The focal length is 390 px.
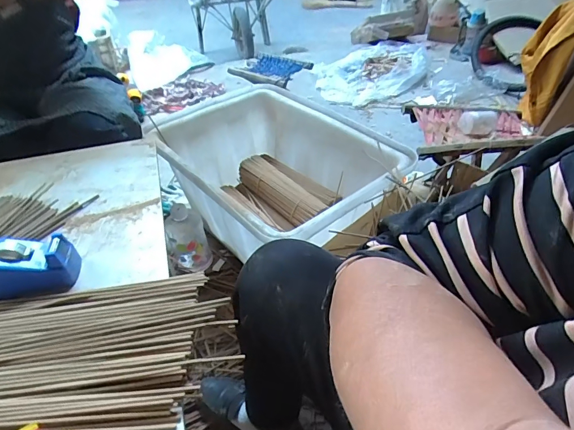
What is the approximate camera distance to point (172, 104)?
5.665 ft

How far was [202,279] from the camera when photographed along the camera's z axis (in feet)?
1.517

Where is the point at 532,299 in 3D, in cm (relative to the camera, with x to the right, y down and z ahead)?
(11.3, 3.9, 17.8)

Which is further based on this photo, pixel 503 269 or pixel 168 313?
pixel 168 313

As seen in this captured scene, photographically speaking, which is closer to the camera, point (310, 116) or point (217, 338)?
point (217, 338)

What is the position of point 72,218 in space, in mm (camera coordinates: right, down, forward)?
(-312, 5, 563)

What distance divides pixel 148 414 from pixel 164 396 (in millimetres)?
19

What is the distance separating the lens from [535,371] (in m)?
0.169

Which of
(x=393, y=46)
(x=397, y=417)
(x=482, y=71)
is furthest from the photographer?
(x=393, y=46)

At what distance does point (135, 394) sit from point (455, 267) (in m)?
0.314

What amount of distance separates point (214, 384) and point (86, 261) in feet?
1.381

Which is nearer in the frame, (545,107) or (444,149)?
(444,149)

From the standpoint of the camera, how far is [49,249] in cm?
45.1

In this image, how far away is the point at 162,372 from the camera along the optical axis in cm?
37.4

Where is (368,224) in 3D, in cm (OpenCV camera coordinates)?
(17.6, 2.1, 83.1)

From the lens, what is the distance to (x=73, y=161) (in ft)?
2.237

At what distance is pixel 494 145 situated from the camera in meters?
0.856

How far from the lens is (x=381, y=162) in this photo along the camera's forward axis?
0.841 m

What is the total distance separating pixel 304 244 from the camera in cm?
49.5

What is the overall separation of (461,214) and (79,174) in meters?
0.629

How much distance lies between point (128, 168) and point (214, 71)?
1.492 meters

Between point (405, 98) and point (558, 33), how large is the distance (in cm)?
58.5

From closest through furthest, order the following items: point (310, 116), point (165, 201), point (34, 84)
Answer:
1. point (34, 84)
2. point (310, 116)
3. point (165, 201)
